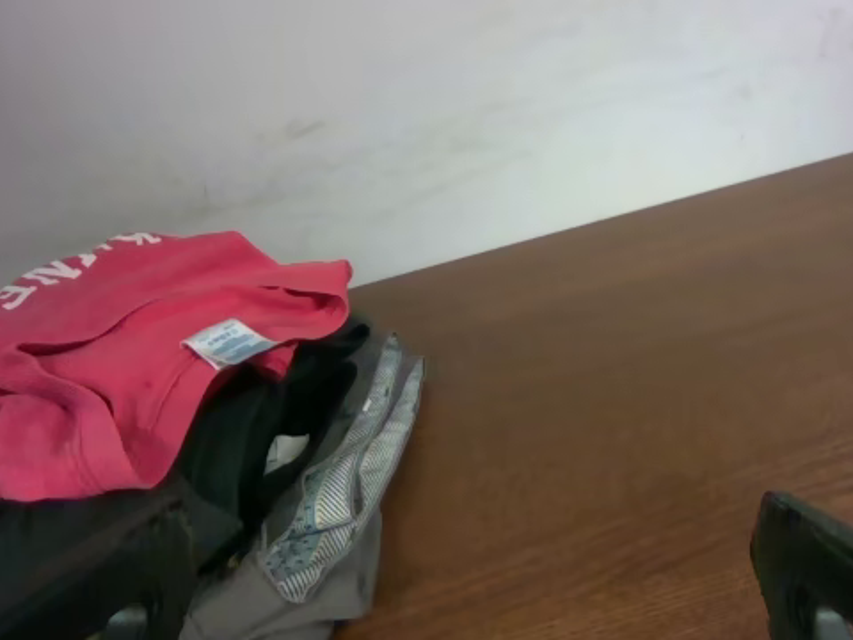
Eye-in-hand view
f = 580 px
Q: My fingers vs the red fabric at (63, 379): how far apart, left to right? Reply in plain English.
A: Taken left-right from the claw, the red fabric at (63, 379) is located 7.6in left.
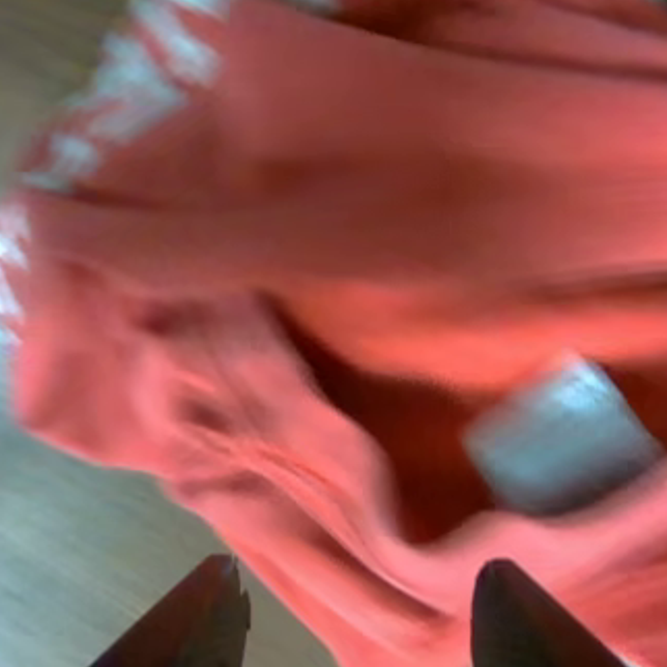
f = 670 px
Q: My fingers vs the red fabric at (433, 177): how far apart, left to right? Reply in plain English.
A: Taken left-right from the claw, the red fabric at (433, 177) is located 0.6in right.
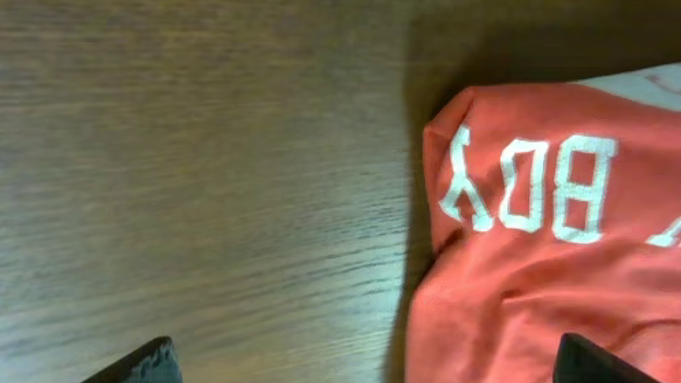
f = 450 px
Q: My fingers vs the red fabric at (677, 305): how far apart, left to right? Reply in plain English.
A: Taken left-right from the claw, the red fabric at (677, 305) is located 5.6in right.
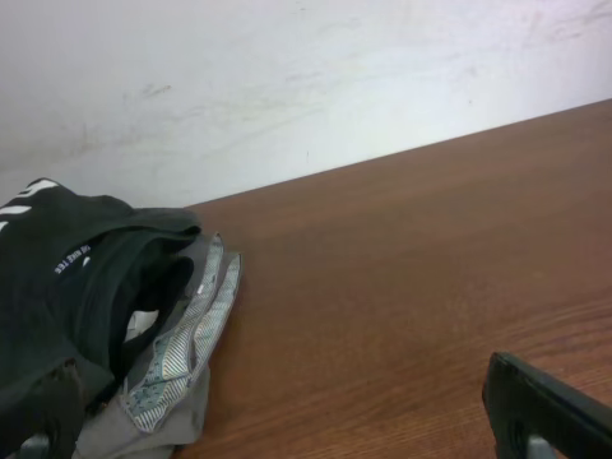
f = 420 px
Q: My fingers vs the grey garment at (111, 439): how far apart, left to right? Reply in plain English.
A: Taken left-right from the claw, the grey garment at (111, 439) is located 3.9in left.
